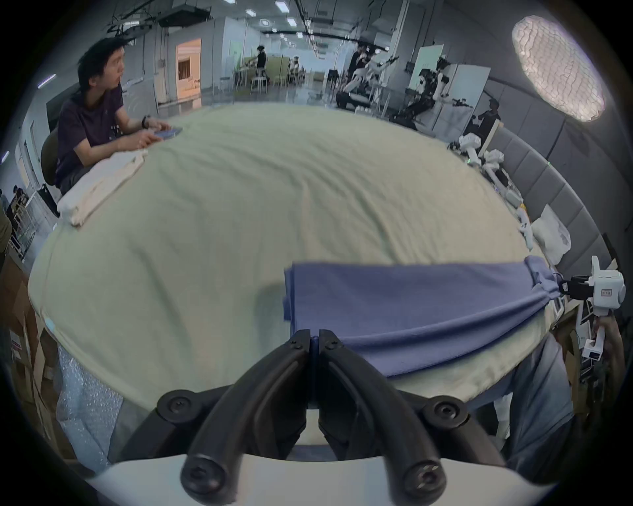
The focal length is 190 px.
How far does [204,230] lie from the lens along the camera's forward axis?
20.2cm

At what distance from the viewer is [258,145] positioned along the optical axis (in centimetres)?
36.1

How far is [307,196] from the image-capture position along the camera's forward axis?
269 mm

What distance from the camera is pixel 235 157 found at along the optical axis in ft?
1.037

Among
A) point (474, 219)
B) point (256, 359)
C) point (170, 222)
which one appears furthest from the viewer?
point (474, 219)

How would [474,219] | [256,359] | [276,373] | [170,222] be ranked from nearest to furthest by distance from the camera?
[276,373] → [256,359] → [170,222] → [474,219]

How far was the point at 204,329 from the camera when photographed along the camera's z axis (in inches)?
5.44

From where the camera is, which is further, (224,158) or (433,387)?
(224,158)

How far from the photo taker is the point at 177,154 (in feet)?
1.026

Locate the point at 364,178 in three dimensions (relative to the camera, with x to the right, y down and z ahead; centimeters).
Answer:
(9.2, -14.5, 33.4)

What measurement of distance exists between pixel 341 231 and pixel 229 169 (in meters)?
0.227

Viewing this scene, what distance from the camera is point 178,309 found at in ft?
0.468

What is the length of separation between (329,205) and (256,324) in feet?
0.616

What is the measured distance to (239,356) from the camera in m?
0.132

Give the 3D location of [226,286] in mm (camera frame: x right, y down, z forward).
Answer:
(-88, 32, 167)

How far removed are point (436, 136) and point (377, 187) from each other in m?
3.516

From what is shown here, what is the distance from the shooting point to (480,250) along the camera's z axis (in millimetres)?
280

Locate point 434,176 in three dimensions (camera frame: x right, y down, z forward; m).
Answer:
(0.334, -0.221, 0.436)

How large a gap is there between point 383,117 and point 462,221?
3.814 m

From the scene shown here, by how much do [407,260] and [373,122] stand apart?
793 mm

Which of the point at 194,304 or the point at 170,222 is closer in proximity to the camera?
the point at 194,304

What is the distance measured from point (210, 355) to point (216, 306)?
46 millimetres

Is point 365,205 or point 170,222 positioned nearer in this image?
point 170,222
